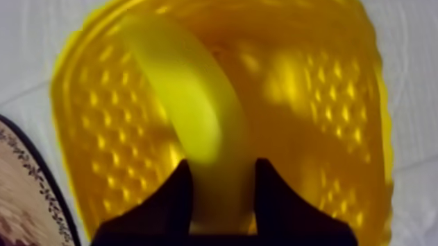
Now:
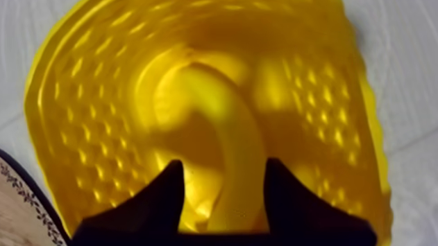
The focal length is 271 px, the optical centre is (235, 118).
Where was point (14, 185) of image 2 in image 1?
[20, 157]
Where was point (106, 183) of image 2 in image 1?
[120, 170]
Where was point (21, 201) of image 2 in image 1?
[25, 174]
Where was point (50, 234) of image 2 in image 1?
[51, 210]
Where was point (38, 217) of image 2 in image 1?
[41, 191]
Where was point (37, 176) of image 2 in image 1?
[47, 152]
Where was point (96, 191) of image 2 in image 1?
[110, 177]
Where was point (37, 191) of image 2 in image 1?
[43, 166]
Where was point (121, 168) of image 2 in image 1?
[136, 155]
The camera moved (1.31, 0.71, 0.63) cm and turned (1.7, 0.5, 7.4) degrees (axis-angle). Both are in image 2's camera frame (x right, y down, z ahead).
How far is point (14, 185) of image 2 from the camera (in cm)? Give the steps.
In image 1: (20, 157)
Lens distortion: too large to triangulate
Estimated depth ≈ 23.0 cm
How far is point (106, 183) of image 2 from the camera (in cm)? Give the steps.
In image 1: (120, 170)
Lens distortion: too large to triangulate
Estimated depth ≈ 17.6 cm
